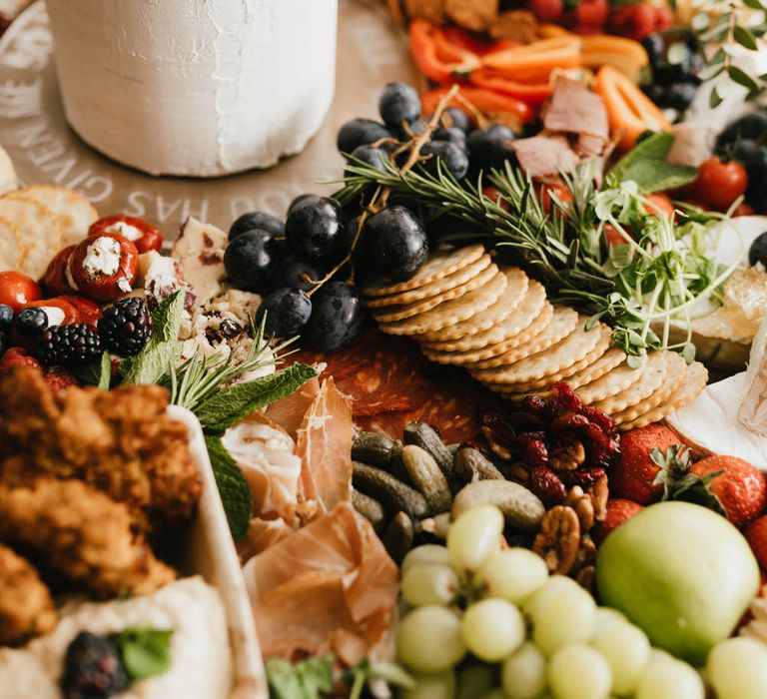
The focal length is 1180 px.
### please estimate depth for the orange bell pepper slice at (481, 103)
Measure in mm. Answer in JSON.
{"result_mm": 652}

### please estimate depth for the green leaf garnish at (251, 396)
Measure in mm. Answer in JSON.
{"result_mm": 464}

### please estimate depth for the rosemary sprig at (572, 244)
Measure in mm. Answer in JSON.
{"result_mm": 522}

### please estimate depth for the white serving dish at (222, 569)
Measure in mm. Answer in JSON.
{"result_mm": 387}

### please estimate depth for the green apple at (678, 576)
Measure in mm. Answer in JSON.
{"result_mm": 410}

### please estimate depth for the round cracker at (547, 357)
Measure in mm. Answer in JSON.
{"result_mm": 502}

